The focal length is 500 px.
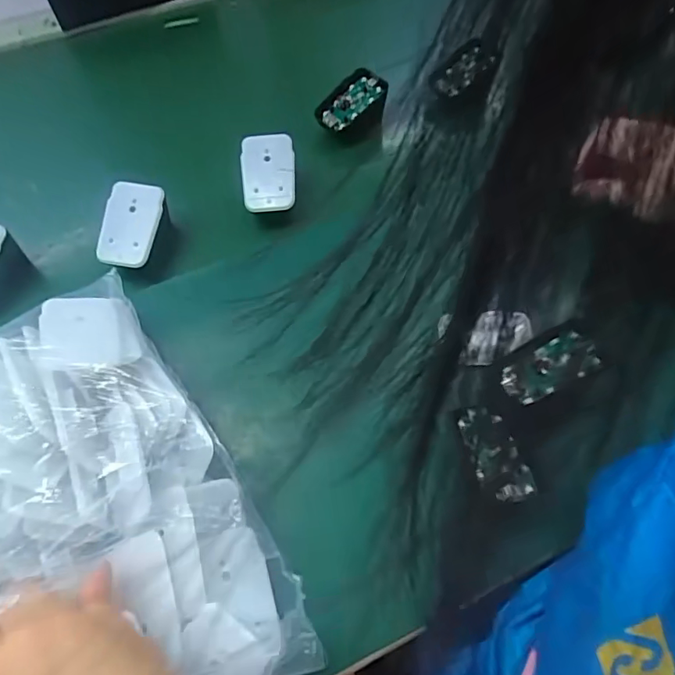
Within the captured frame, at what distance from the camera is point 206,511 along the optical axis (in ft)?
0.952

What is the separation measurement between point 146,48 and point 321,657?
2.186ft

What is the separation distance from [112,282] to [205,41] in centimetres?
44.1

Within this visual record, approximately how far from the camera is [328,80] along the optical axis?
2.570 feet

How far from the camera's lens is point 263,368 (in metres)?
0.389

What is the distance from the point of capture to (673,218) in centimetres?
43.2

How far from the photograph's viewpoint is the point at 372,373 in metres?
0.398

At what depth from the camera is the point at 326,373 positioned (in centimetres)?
39.4

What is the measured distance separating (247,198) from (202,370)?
0.152 m

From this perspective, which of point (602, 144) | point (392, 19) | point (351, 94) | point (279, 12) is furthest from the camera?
point (392, 19)

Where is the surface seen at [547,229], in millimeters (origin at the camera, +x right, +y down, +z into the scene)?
(205, -106, 486)

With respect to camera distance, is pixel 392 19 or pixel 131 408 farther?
pixel 392 19

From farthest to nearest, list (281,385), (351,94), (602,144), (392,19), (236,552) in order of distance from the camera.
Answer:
1. (392,19)
2. (351,94)
3. (602,144)
4. (281,385)
5. (236,552)

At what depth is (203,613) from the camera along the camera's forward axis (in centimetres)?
26.1

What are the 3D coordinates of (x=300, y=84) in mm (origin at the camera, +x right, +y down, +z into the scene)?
(-57, -391, 768)

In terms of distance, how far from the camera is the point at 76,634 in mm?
200

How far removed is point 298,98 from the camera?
790 mm

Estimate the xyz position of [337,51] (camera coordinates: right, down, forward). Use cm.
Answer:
(-0.1, -42.5, 73.9)

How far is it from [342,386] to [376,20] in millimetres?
600

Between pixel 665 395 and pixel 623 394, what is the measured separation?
30mm

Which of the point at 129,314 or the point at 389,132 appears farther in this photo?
the point at 389,132

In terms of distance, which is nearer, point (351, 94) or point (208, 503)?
point (208, 503)

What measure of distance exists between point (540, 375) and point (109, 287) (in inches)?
12.25
